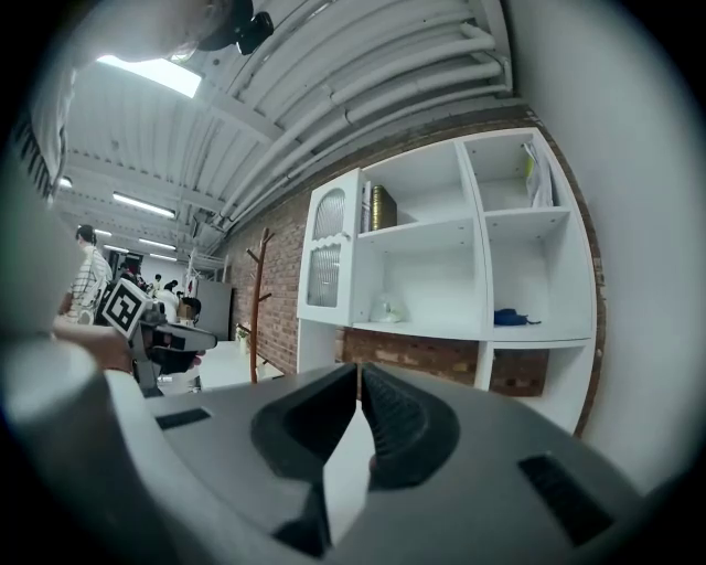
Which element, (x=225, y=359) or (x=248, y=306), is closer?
(x=225, y=359)

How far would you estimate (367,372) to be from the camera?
97 millimetres

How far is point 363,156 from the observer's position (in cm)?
111.9

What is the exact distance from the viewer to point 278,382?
0.075 m

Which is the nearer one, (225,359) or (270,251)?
(225,359)

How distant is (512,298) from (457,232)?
0.315 meters

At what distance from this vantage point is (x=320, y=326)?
2.655 ft

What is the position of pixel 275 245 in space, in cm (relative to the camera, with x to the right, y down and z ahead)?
(-87.6, -38.7, 163.5)

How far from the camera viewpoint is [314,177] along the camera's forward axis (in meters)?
1.454

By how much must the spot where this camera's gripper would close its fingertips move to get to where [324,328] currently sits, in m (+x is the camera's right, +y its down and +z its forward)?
(-0.164, 0.187, 0.726)

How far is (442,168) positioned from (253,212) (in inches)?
106.71

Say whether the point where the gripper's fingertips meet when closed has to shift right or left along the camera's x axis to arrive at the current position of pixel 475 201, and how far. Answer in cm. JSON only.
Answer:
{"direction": "right", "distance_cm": 33.9}

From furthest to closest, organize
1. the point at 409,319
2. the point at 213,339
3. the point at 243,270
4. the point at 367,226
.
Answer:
1. the point at 243,270
2. the point at 409,319
3. the point at 367,226
4. the point at 213,339

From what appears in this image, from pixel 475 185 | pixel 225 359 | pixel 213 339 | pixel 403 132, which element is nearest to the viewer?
pixel 213 339

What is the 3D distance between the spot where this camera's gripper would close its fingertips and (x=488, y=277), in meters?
0.413

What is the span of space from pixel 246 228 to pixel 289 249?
1.676 meters

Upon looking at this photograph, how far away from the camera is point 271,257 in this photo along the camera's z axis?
163.5cm

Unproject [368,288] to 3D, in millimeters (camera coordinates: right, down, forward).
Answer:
(44, 26, 656)

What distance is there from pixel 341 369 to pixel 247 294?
7.517 feet

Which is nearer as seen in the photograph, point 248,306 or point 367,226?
point 367,226

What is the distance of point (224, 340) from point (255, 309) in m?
2.044

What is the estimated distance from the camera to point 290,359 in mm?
1215

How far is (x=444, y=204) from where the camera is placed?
65.8 centimetres

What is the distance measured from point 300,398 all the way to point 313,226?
0.772 metres

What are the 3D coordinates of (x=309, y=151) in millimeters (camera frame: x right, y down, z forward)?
(-410, -1101, 1166)

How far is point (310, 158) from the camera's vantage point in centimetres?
131.1

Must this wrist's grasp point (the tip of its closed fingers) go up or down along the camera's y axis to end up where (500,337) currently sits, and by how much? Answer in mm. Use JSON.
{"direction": "down", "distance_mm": 77}
